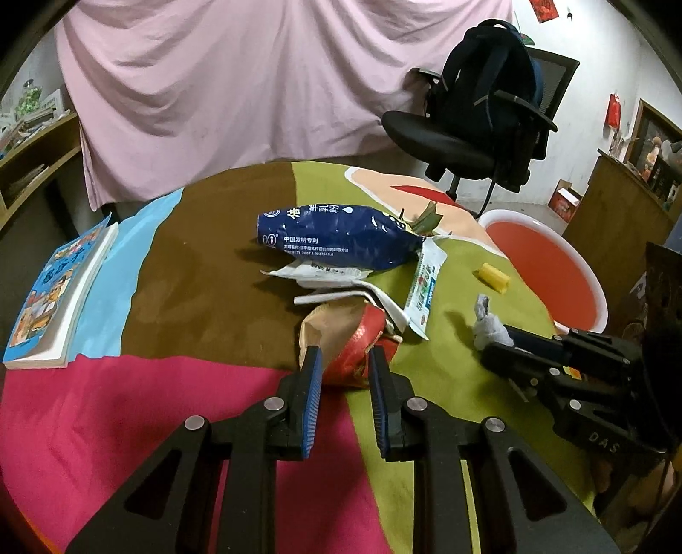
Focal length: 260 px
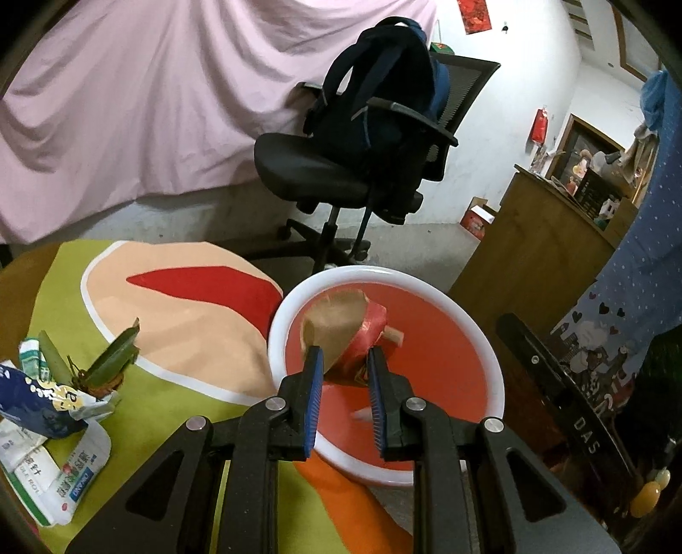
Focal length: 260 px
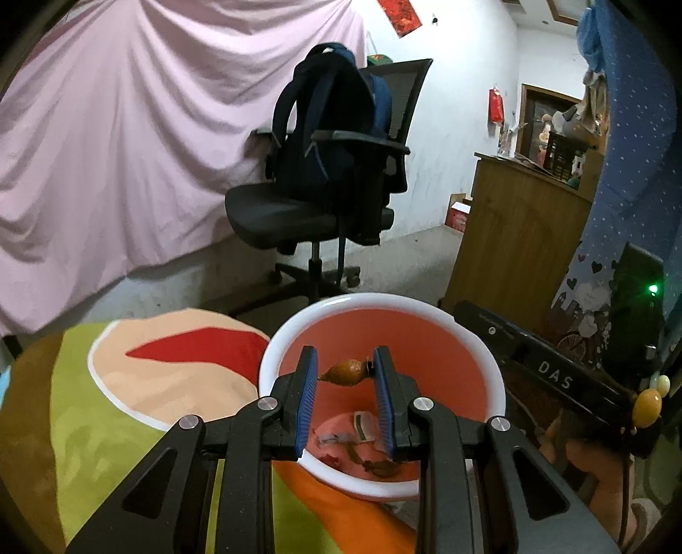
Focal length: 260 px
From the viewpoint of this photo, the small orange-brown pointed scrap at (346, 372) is one hundred eleven millimetres away.
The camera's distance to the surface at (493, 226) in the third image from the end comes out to three hundred eighty-five millimetres.
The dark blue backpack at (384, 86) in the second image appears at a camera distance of four hundred fifty-seven millimetres.
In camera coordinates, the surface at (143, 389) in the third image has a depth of one hundred sixty-four millimetres.
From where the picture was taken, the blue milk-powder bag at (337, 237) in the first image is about one hundred seventy-five millimetres away.
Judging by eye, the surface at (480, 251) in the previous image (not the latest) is seven hundred ninety-six millimetres from the camera.
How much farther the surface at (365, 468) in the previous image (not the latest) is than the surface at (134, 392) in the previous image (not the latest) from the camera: fifty-one millimetres.
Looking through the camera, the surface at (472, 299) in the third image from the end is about one hundred eighty-two millimetres away.
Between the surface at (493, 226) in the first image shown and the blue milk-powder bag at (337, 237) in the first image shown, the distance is three hundred forty-four millimetres.
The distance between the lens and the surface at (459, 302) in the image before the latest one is nine hundred one millimetres.
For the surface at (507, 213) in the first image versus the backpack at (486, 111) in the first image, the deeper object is the backpack at (486, 111) in the first image.
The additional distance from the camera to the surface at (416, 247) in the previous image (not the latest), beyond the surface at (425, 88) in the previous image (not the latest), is one thousand eighty-seven millimetres.
